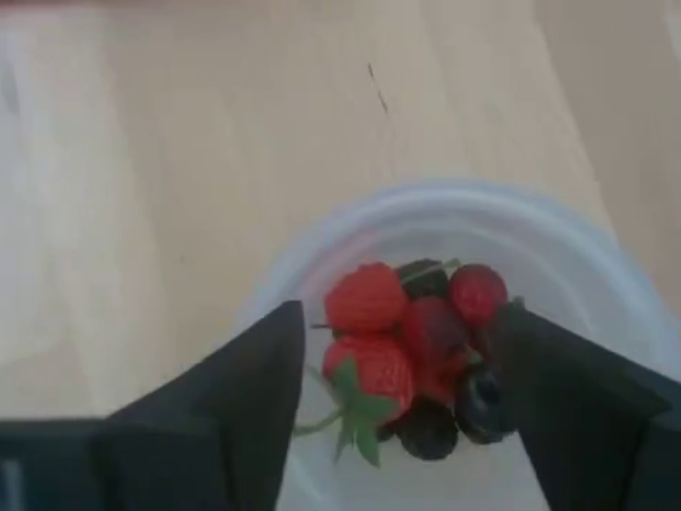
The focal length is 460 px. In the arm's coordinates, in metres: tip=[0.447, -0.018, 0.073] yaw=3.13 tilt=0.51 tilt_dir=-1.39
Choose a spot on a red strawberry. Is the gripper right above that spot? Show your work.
Red strawberry: at (365, 303)
Spot straight below the gripper: (401, 334)
Gap right in the picture ≈ -0.008 m
Gap up in the picture ≈ 0.008 m
Picture right, in the arm's axes = (cos(yaw), sin(yaw)) = (cos(3.13), sin(3.13)) = (-1.000, 0.012)
Picture up, in the arm's axes = (-sin(yaw), cos(yaw)) = (-0.012, -1.000)
Move = gap right × picture right + gap up × picture up = -0.008 × (-1.000, 0.012) + 0.008 × (-0.012, -1.000) = (0.008, -0.008) m
Target = tip + move = (0.447, -0.018) + (0.008, -0.008) = (0.455, -0.026) m
Length of the move = √(0.008² + (-0.008)²) = 0.011 m
Lined up (within 0.02 m)? 0.011 < 0.02, so yes
